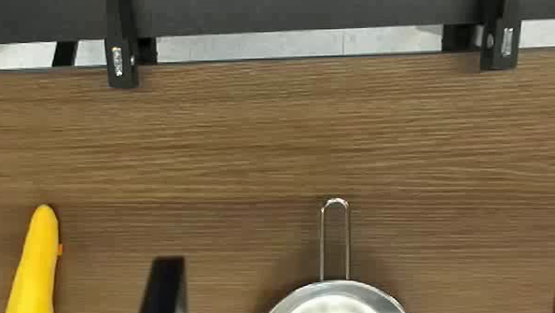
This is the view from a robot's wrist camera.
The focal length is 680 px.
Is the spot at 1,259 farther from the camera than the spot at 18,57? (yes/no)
no
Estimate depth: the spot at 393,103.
522 mm
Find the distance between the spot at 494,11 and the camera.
460 mm
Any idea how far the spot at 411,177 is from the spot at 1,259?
341 mm
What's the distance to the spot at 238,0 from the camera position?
493 mm
